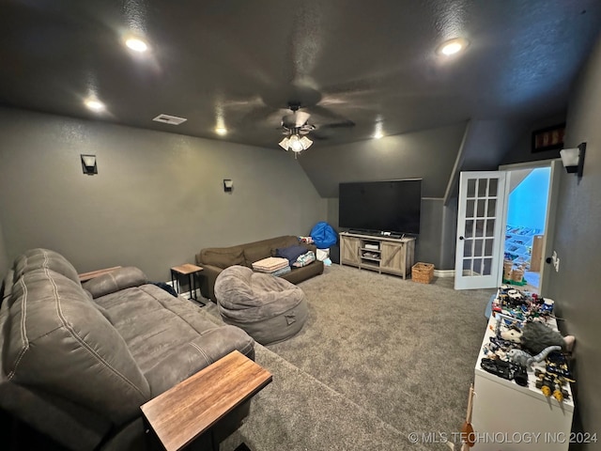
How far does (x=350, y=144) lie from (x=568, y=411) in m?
3.95

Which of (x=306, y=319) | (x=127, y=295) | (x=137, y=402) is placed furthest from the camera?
(x=306, y=319)

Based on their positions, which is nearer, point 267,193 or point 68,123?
point 68,123

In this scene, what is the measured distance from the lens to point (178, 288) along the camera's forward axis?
373 cm

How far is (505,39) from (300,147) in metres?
1.78

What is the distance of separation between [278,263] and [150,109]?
2700mm

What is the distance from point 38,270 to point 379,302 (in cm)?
367

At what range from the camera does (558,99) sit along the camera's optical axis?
2.48 metres

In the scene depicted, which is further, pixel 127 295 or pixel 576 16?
pixel 127 295

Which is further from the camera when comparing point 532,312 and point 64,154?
point 64,154

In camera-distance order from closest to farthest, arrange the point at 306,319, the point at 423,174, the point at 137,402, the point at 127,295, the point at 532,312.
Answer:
the point at 137,402 < the point at 532,312 < the point at 127,295 < the point at 306,319 < the point at 423,174

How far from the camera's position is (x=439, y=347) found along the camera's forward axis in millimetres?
2549

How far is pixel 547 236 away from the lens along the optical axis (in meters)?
2.94

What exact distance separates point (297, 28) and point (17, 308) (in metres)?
1.97

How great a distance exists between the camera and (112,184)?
3.07m

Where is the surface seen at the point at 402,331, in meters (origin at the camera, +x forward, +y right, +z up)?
(2.85, 1.20, -1.24)

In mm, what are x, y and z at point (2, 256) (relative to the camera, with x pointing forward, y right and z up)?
(2283, -2814, -297)

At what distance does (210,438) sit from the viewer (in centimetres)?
118

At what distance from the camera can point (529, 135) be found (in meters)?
3.39

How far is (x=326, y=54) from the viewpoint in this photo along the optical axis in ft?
5.16

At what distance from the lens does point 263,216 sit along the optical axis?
4848 mm

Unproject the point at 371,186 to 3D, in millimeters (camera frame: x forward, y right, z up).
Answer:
(4922, 1443, 793)

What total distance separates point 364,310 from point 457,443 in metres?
1.80
